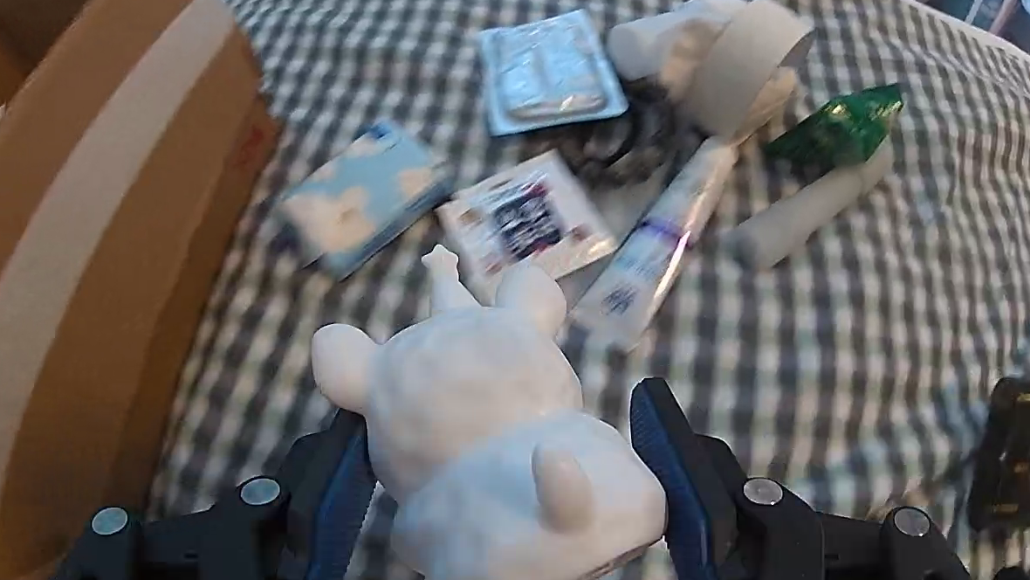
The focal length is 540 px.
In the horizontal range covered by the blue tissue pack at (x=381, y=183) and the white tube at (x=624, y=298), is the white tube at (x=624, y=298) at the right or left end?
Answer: right
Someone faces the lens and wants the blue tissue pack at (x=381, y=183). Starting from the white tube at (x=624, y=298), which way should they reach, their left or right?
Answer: right
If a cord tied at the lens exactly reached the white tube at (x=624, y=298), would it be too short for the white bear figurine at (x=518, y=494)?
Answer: no
